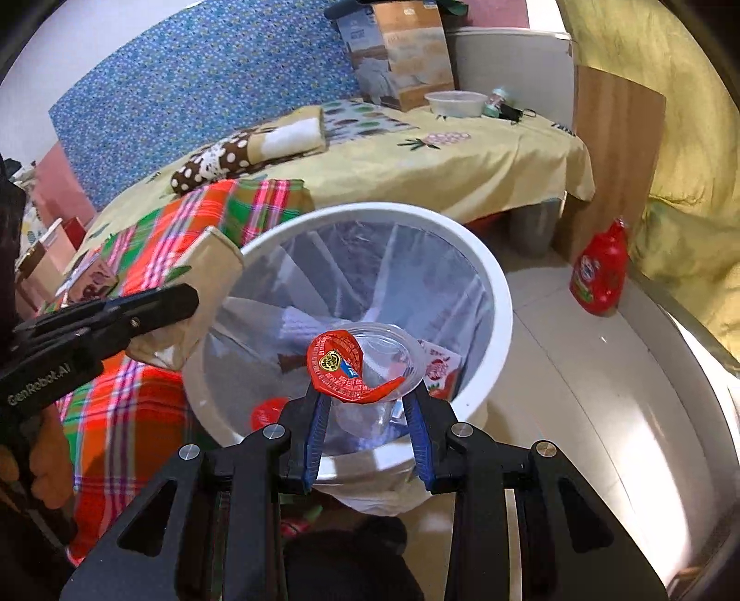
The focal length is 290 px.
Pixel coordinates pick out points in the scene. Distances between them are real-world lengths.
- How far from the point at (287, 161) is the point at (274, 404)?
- ~675 millimeters
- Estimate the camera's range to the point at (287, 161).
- ~650 millimeters
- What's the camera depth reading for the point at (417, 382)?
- ~96 millimeters
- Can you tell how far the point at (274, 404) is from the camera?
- ~153 millimeters
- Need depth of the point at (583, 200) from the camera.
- ~640 millimeters
